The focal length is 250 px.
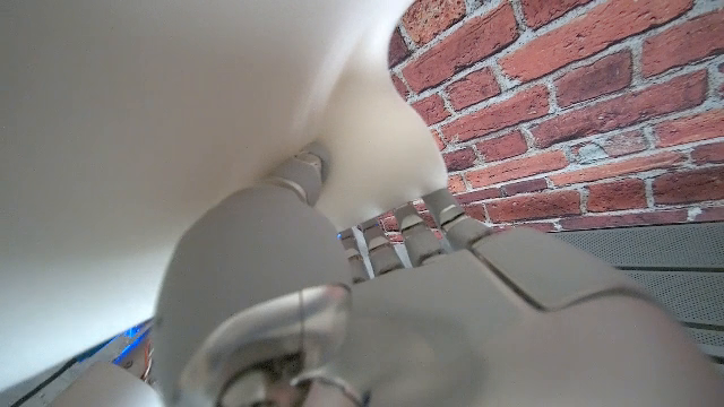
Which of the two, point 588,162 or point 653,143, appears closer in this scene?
point 653,143

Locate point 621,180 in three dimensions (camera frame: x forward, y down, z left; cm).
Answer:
(48.6, -5.2, -51.2)

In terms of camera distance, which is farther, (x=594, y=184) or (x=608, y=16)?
(x=594, y=184)

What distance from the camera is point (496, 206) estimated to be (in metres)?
0.658

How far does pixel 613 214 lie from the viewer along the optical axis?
0.524m

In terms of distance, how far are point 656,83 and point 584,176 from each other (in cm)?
19.1

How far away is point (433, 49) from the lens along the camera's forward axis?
1.364 feet

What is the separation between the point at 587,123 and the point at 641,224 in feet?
0.860

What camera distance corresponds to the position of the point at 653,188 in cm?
47.0

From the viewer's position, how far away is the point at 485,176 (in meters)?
0.590

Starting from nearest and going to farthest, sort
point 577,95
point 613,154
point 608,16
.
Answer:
point 608,16, point 577,95, point 613,154

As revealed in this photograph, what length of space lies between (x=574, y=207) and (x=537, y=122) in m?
0.237

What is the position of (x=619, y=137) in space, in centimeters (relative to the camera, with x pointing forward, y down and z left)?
(42.0, -11.1, -43.8)

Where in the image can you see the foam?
[171, 113]

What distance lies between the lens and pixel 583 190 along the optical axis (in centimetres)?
53.2

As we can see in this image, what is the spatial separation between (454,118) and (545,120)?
15.1cm

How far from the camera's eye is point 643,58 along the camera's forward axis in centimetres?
33.4

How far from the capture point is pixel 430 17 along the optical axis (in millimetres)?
383
